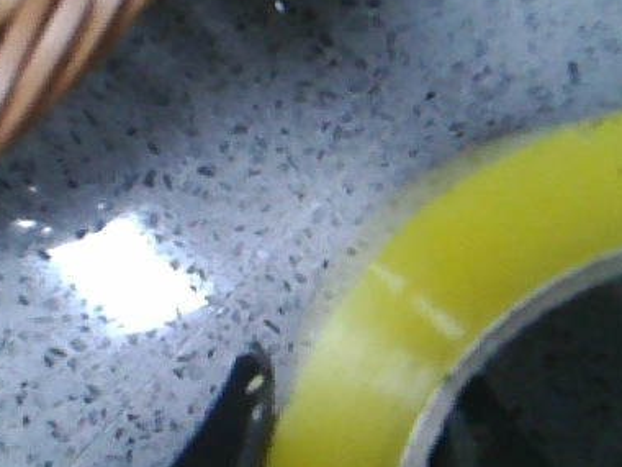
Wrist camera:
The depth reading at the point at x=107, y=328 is 150 mm.
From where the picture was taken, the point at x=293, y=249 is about 150 mm away.
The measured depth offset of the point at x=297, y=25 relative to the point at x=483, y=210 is 59 mm.
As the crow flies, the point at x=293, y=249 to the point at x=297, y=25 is 42 mm.
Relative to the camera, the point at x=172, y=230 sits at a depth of 149 mm.
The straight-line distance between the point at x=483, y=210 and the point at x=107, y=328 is 86 mm.
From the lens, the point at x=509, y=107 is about 149 mm away.
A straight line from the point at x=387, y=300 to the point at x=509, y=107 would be 73 mm long.
